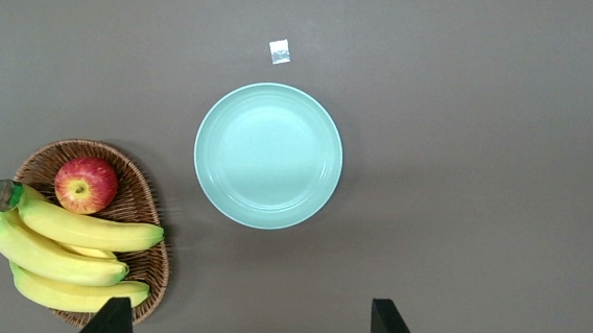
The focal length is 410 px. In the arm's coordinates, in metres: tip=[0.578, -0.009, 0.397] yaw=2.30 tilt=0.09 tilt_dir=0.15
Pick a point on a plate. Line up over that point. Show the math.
Plate: pixel (267, 144)
Spot straight below the gripper: (285, 151)
Offset right in the picture ≈ -0.024 m
Offset up in the picture ≈ 0.011 m
Picture right, in the arm's axes = (cos(yaw), sin(yaw)) = (cos(2.30), sin(2.30)) = (-0.666, 0.746)
Picture up, in the arm's axes = (-sin(yaw), cos(yaw)) = (-0.746, -0.666)
Move = offset right * picture right + offset up * picture up = -0.024 * (-0.666, 0.746) + 0.011 * (-0.746, -0.666) = (0.008, -0.025) m
Goal = tip + move = (0.578, -0.009) + (0.008, -0.025) = (0.586, -0.034) m
Length of the move = sqrt(0.008^2 + (-0.025)^2) = 0.026 m
Lined up to begin with (within 0.02 m)? 0.026 >= 0.02, so no
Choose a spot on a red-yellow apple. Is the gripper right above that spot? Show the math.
Red-yellow apple: pixel (86, 181)
Spot straight below the gripper: (285, 151)
Offset right in the picture ≈ -0.252 m
Offset up in the picture ≈ -0.023 m
Picture right, in the arm's axes = (cos(yaw), sin(yaw)) = (cos(2.30), sin(2.30)) = (-0.666, 0.746)
Picture up, in the arm's axes = (-sin(yaw), cos(yaw)) = (-0.746, -0.666)
Move = offset right * picture right + offset up * picture up = -0.252 * (-0.666, 0.746) + (-0.023) * (-0.746, -0.666) = (0.185, -0.173) m
Goal = tip + move = (0.578, -0.009) + (0.185, -0.173) = (0.763, -0.182) m
Length of the move = sqrt(0.185^2 + (-0.173)^2) = 0.253 m
Lined up (within 0.02 m)? 0.253 >= 0.02, so no
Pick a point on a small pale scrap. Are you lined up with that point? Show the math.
Small pale scrap: pixel (279, 47)
Spot straight below the gripper: (285, 151)
Offset right in the picture ≈ -0.006 m
Offset up in the picture ≈ 0.141 m
Picture right, in the arm's axes = (cos(yaw), sin(yaw)) = (cos(2.30), sin(2.30)) = (-0.666, 0.746)
Picture up, in the arm's axes = (-sin(yaw), cos(yaw)) = (-0.746, -0.666)
Move = offset right * picture right + offset up * picture up = -0.006 * (-0.666, 0.746) + 0.141 * (-0.746, -0.666) = (-0.101, -0.098) m
Goal = tip + move = (0.578, -0.009) + (-0.101, -0.098) = (0.477, -0.107) m
Length of the move = sqrt((-0.101)^2 + (-0.098)^2) = 0.141 m
Lined up (within 0.02 m)? 0.141 >= 0.02, so no
